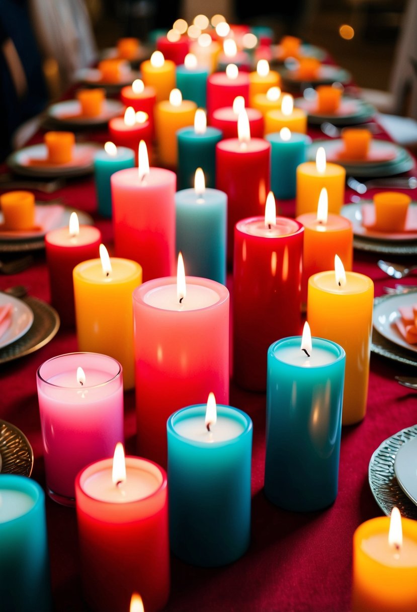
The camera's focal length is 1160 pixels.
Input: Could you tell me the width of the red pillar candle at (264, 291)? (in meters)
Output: 0.06 meters
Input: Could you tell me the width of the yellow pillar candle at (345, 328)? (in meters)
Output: 0.06 meters
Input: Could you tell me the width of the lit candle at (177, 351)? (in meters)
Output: 0.08 meters
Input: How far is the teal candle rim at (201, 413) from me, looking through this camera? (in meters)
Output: 0.92 meters
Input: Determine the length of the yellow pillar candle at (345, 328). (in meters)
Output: 0.15 meters
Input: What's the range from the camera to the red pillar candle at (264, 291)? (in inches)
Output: 44 inches
